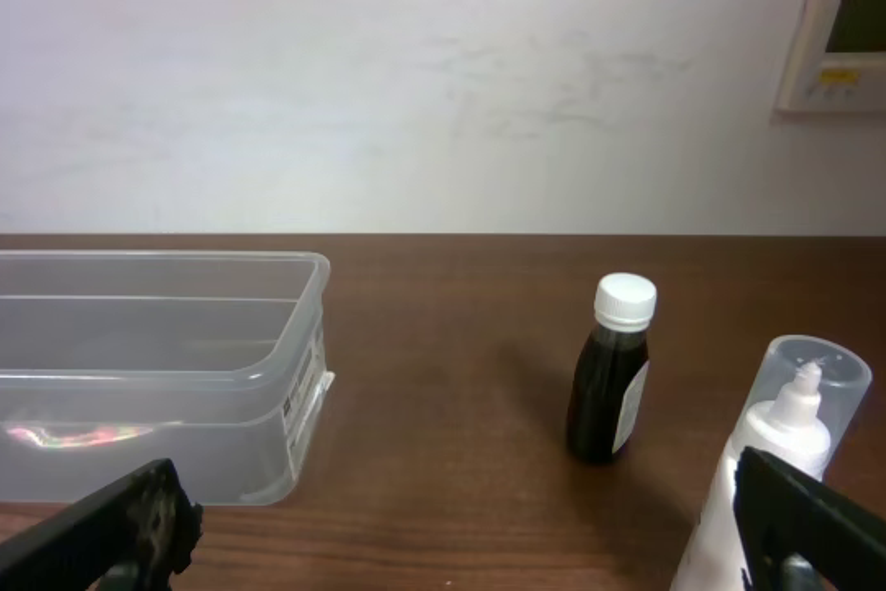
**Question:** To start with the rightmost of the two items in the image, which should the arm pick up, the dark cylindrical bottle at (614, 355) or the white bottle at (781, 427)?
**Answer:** the white bottle

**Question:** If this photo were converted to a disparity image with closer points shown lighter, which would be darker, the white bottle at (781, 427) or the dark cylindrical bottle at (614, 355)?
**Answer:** the dark cylindrical bottle

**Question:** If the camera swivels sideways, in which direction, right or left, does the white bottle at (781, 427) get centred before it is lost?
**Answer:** right

